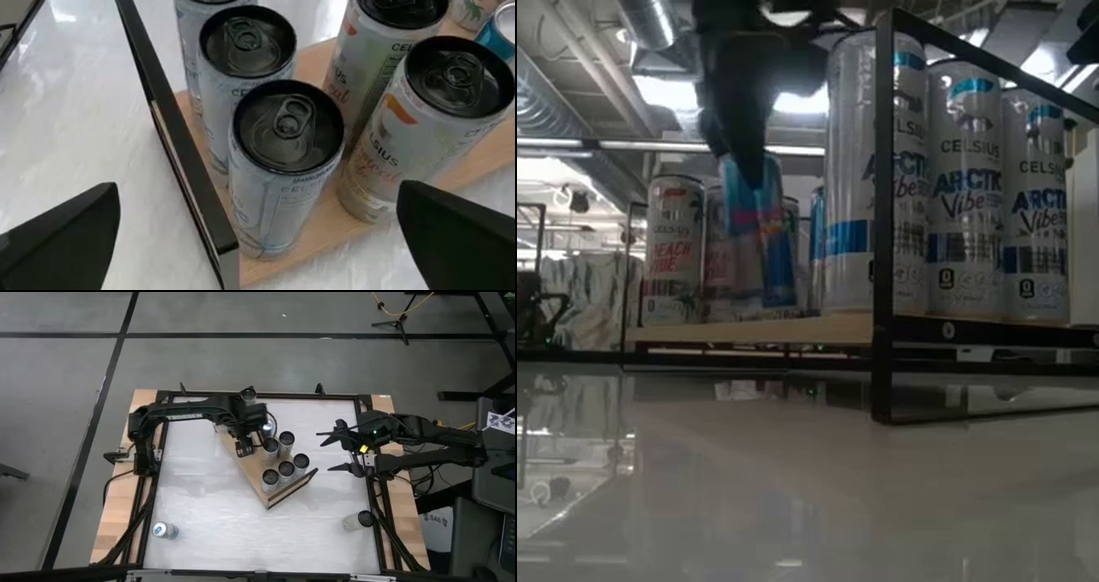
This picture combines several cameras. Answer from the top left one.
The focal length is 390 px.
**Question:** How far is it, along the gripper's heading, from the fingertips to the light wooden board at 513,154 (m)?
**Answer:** 0.227

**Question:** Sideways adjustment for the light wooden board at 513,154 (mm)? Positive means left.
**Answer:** -250

